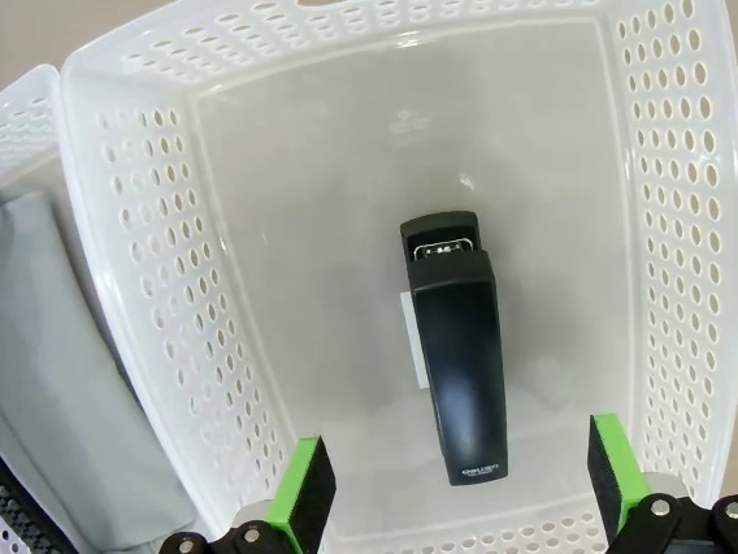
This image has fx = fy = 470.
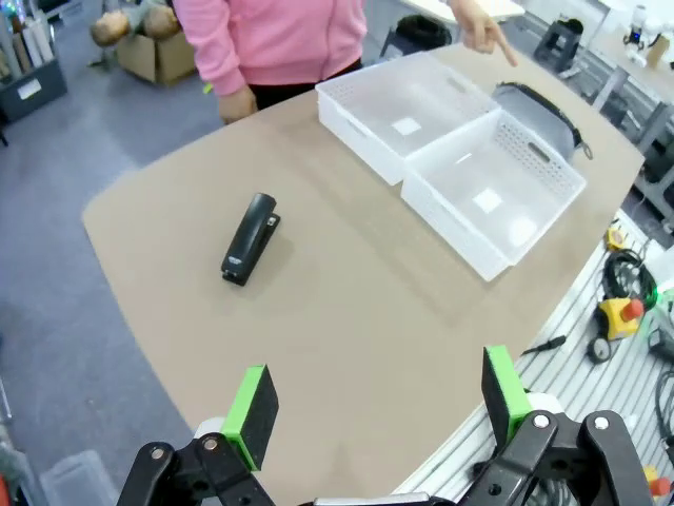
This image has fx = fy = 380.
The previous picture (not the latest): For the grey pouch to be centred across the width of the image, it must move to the right.
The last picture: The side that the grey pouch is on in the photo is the right.
